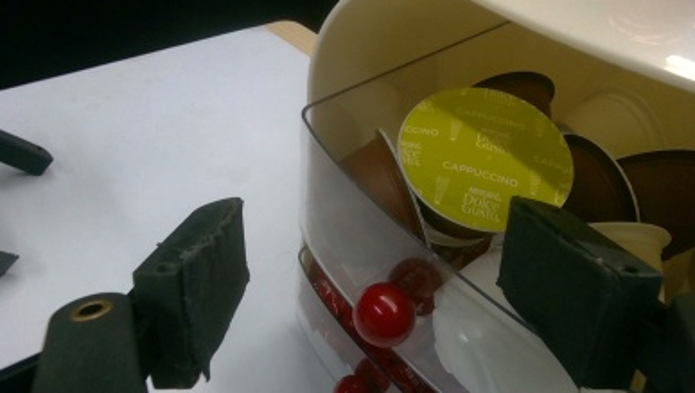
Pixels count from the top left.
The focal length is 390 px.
Give the depth of point x=334, y=164 relative to the camera. Answer in centimetres. A rough figure will do. Number only.
13

need distance the green Cappuccino pod at x=489, y=158 to point x=158, y=54
Answer in centimetres. A rough figure will do. Number only.
43

Say which is more distant from the camera: point x=140, y=78 or the green Cappuccino pod at x=489, y=158.
point x=140, y=78

Give me the range from the camera to point x=514, y=286. Answer in centimetres. A rough figure will do. Number only.
9

How far back from the lens is point x=135, y=113? Answer in centimetres. A rough figure will do. Number only.
37

Which is closer to where the photo was taken from, point x=392, y=121 or point x=158, y=54?
point x=392, y=121

Along the viewing direction, how far away is point x=31, y=282? Answer in centimetres. A rough figure will do. Number only.
24

